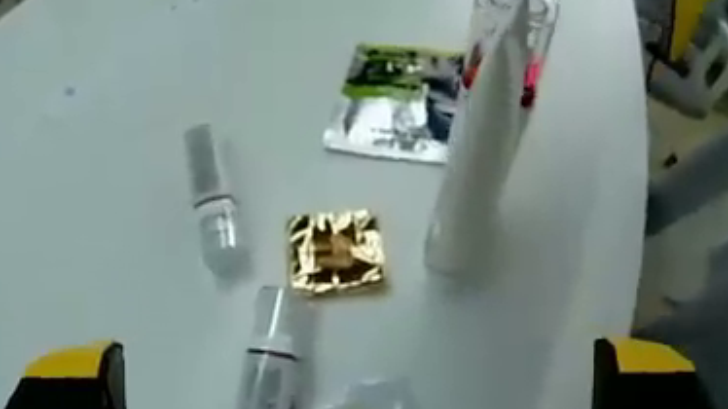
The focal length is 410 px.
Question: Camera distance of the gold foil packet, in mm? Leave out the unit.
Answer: 269

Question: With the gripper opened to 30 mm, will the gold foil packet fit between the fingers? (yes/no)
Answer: No.

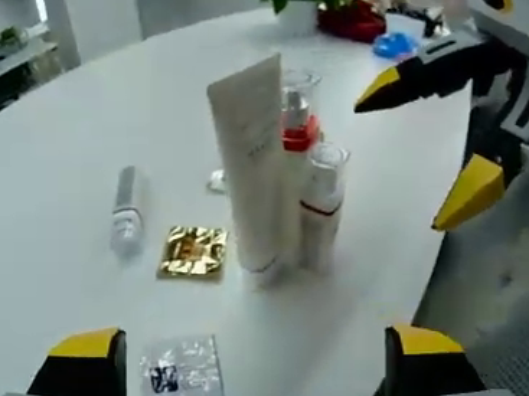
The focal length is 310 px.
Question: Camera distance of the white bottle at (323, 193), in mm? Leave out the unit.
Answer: 203

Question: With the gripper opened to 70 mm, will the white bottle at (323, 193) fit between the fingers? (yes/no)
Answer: Yes.

